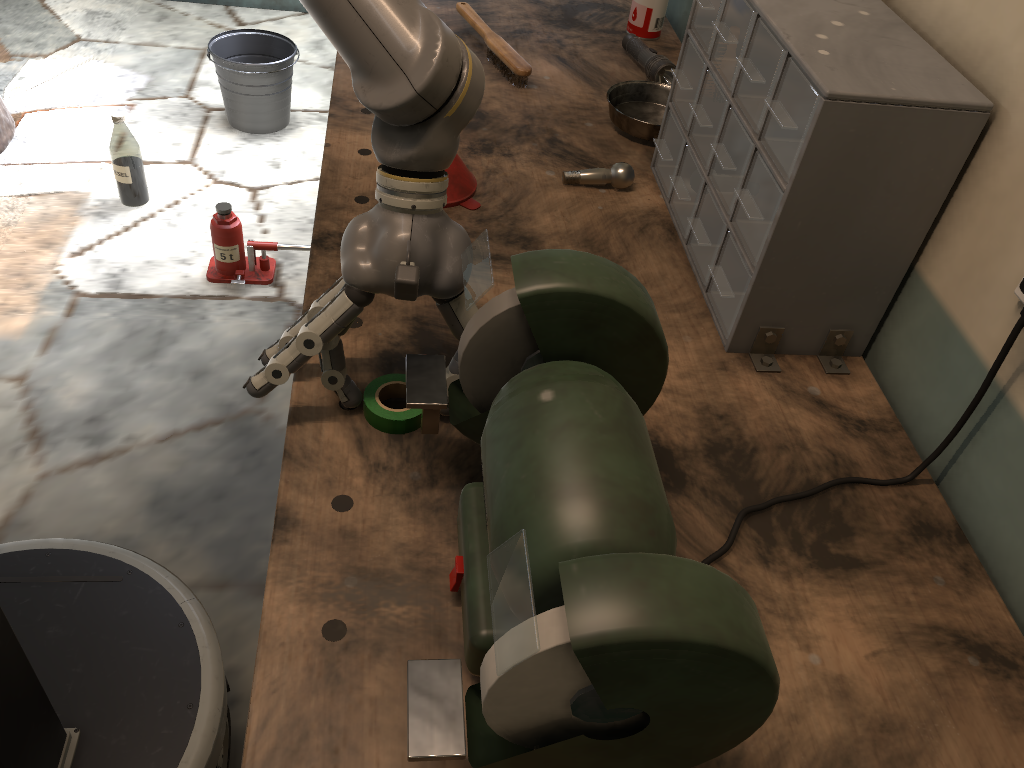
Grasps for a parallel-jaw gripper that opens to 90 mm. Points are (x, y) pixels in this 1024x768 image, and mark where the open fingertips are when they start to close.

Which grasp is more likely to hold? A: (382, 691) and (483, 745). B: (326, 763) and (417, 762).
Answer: A

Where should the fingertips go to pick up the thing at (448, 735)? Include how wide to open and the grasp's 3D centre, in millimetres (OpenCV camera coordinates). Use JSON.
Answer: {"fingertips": [[386, 731], [478, 728]], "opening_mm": 56, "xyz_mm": [-48, 211, 523]}

